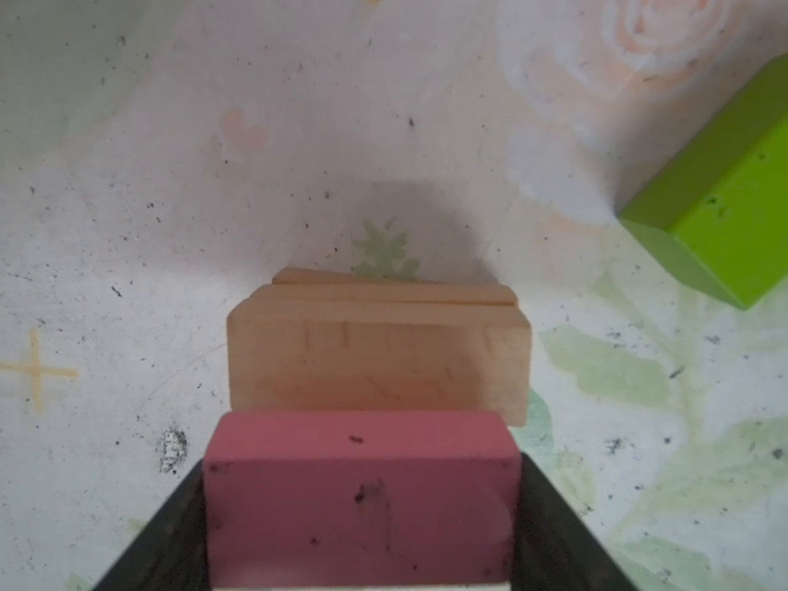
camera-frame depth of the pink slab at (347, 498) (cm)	8
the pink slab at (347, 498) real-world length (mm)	59
